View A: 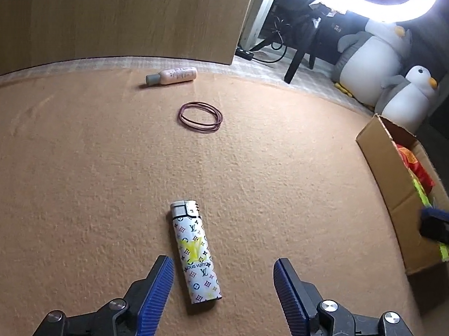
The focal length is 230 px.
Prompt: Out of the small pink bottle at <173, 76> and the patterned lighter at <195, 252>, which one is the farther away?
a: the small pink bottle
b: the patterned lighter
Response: a

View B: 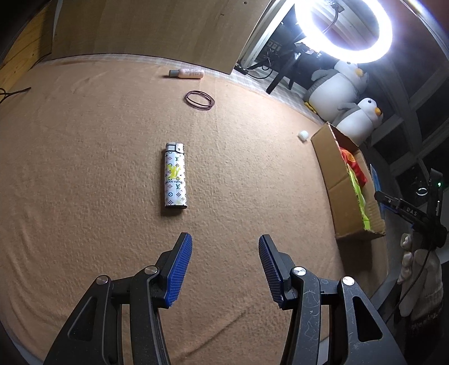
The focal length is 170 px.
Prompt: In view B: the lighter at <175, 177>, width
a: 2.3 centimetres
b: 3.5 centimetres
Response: a

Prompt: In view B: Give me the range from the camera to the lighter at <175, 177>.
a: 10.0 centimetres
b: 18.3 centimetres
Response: b

